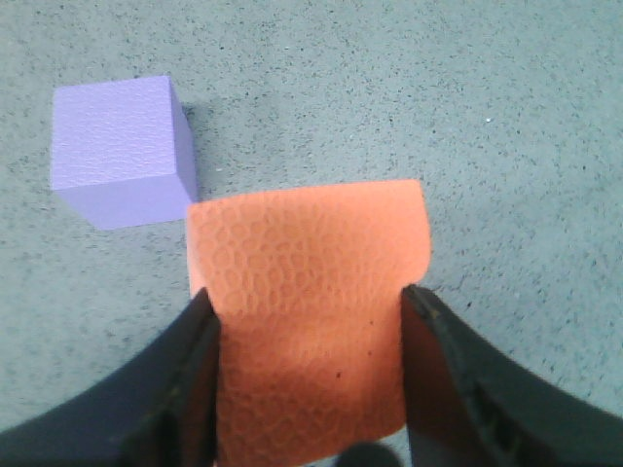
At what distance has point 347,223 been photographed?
116mm

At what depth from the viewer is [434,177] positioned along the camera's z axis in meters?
0.30

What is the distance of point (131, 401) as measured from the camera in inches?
2.76

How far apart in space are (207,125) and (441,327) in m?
0.25

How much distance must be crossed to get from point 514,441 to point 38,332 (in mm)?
270

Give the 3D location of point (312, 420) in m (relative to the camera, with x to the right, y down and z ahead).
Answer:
(0.000, 0.047, 0.107)

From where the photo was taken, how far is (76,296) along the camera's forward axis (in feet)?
0.90

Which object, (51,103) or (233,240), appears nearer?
(233,240)

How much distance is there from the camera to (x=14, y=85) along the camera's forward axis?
32.6cm

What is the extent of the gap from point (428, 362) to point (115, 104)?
21.6cm

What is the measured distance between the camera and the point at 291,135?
0.31 meters

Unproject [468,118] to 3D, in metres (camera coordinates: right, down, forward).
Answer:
(0.104, -0.063, 0.320)

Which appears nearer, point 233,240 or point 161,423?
point 161,423

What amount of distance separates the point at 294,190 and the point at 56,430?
68mm

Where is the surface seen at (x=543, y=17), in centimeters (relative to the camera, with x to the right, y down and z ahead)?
(17.0, -14.2, 35.3)

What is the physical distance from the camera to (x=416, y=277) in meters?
0.12

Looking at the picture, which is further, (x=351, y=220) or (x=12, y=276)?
(x=12, y=276)

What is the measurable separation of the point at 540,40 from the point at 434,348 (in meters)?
0.33

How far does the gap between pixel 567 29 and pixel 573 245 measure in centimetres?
16.7

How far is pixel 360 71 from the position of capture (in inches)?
13.14

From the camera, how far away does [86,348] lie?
0.860 feet

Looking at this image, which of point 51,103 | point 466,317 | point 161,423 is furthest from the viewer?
point 51,103

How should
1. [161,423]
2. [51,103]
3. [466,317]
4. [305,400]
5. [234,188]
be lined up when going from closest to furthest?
1. [161,423]
2. [305,400]
3. [466,317]
4. [234,188]
5. [51,103]
